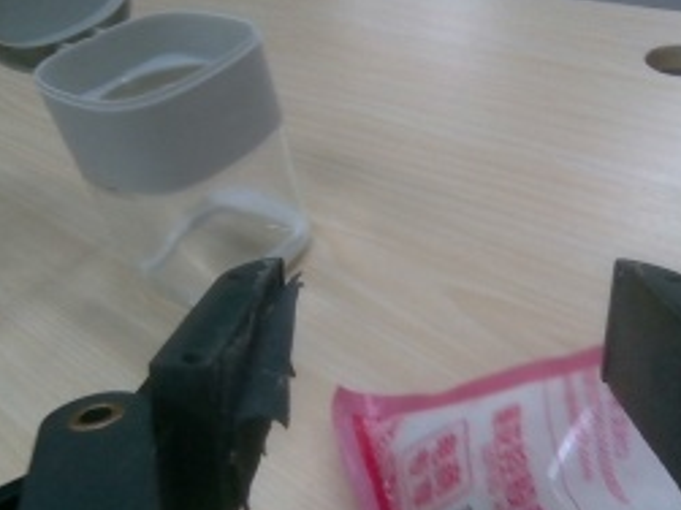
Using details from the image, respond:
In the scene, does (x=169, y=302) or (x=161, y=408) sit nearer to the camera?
(x=161, y=408)

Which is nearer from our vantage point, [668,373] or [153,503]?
[153,503]

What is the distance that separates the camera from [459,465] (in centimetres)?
14.7

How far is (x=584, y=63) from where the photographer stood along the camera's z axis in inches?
15.53

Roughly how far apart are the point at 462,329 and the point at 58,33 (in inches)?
7.94

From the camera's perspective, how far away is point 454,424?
0.526 ft

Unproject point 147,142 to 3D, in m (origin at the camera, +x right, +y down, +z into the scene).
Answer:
(-0.065, -0.039, 0.208)

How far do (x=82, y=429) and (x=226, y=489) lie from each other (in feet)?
0.06

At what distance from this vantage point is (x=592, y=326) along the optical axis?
0.23 m

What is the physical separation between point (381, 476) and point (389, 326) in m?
0.07

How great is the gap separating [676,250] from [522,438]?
159 mm

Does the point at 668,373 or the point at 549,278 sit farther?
the point at 549,278

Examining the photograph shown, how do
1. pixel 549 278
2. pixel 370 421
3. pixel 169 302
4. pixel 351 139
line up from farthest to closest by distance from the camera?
1. pixel 351 139
2. pixel 169 302
3. pixel 549 278
4. pixel 370 421

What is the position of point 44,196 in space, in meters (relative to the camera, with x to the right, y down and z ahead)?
(-0.177, -0.035, 0.371)

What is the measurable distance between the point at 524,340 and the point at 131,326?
0.17m

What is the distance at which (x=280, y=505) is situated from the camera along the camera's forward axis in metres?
0.20

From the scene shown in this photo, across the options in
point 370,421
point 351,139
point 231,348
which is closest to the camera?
point 231,348

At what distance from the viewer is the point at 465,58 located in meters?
0.43

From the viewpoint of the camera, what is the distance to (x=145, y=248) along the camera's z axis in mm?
258

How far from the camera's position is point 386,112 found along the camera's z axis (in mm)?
383

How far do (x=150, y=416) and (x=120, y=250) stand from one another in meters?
0.27

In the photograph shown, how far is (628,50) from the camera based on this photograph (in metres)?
0.40

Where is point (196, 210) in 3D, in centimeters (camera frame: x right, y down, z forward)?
(-5.5, -1.7, 23.4)
